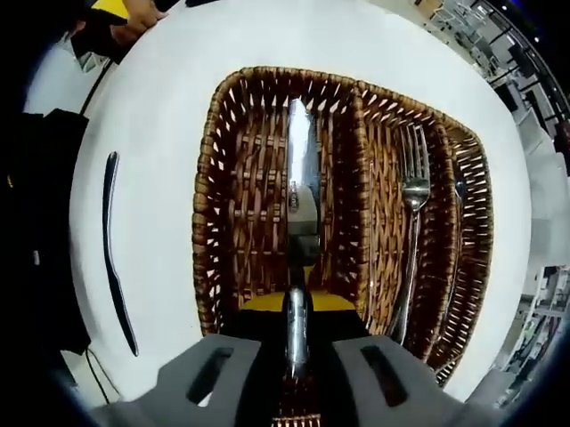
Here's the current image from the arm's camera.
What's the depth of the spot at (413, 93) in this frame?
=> around 17.3 centimeters
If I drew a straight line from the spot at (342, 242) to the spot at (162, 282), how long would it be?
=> around 15.1 centimeters
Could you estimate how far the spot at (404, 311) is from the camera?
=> around 12.9 centimeters
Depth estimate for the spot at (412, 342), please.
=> around 11.8 centimeters
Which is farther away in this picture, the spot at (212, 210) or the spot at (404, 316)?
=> the spot at (404, 316)
